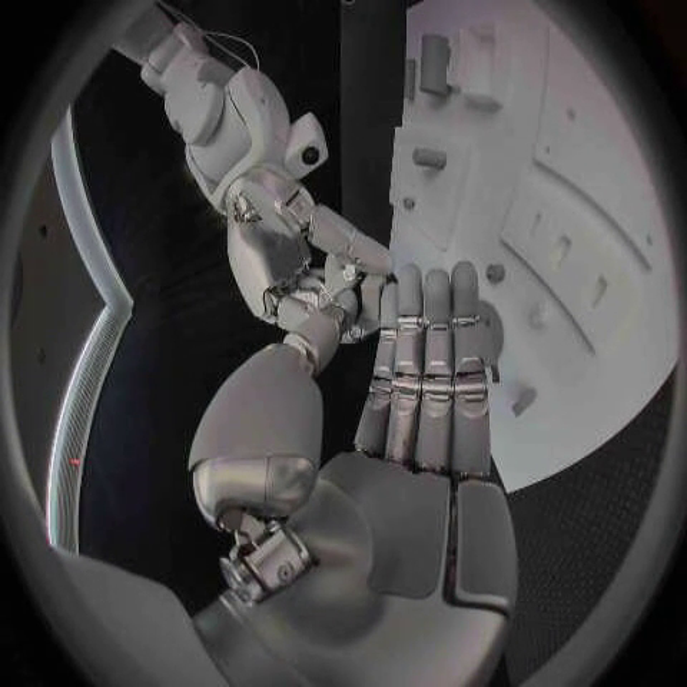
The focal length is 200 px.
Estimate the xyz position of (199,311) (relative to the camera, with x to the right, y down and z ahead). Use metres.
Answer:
(-0.850, -0.151, 0.928)

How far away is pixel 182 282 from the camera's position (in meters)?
1.07

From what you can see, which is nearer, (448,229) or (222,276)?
(448,229)

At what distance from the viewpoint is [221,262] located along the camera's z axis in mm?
1115

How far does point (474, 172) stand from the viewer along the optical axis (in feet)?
0.47

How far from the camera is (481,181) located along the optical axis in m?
0.14

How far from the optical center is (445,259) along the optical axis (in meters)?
0.22

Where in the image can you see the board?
[600,130]

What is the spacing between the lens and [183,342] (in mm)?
828

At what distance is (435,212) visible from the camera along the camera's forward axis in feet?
0.67

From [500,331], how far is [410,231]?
0.633ft

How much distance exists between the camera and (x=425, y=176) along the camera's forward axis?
7.78 inches

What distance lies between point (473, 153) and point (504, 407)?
0.703 ft

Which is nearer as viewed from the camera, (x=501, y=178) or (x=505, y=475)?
(x=501, y=178)

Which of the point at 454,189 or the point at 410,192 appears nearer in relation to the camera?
the point at 454,189

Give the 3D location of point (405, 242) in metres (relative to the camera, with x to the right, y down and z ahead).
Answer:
(0.099, -0.139, 0.308)

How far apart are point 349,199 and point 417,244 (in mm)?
363

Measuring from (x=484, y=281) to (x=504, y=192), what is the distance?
7.6 centimetres
